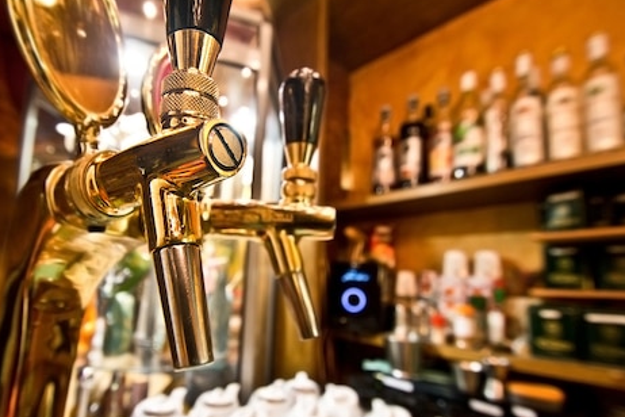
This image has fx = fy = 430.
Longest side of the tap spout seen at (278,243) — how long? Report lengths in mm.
105
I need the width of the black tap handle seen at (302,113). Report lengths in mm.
32
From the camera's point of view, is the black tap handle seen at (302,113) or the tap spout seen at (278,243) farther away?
black tap handle
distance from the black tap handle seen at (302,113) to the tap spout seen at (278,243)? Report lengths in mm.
115
